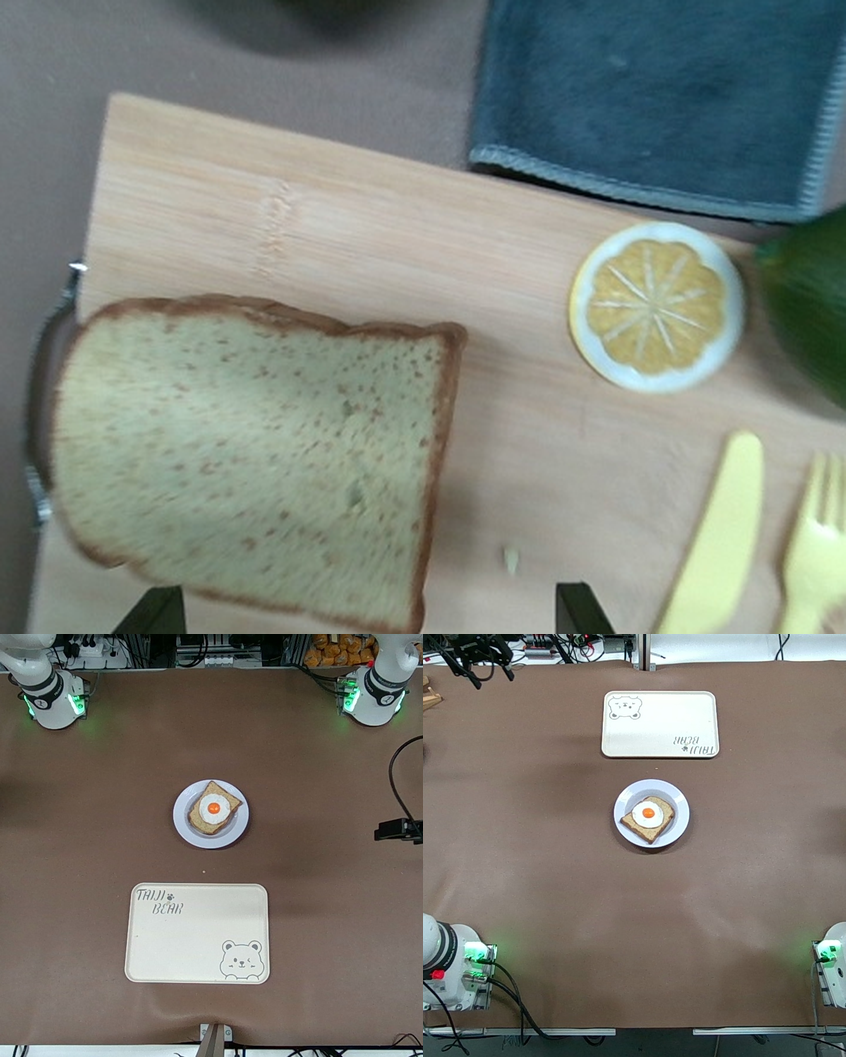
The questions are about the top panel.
How far into the scene is the fork seen at 819,567, counting from the camera?
231 millimeters
depth from camera for the spot at pixel 362,505
232 millimeters
Estimate the camera's range to the spot at pixel 472,368.
240 millimeters
So how far away from us is the spot at pixel 272,319 in this picture?
229 millimeters
depth of the spot at pixel 125,285
249 millimeters
The spot at pixel 162,403: more than 500 millimeters from the lens or not? True or false?
false
From where this photo was taken, how far away is the spot at pixel 7,20?
249 millimeters
Give me the direct distance from the fork seen at 819,567 to the spot at pixel 523,12.
221 millimeters
